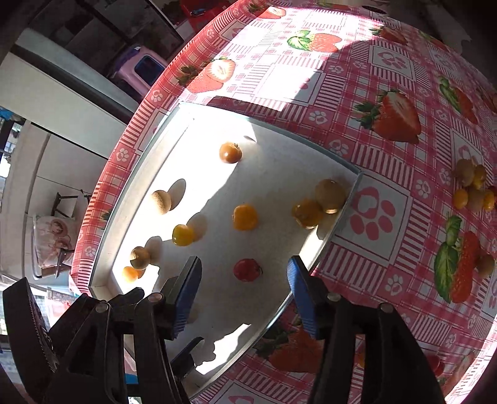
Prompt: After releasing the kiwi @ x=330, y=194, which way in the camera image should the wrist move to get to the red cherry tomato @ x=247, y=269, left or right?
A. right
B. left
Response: B.

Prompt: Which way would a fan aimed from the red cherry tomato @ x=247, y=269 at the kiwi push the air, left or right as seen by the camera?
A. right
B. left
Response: A.

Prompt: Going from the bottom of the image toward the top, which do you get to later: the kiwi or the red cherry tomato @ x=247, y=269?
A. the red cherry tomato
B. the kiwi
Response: B.

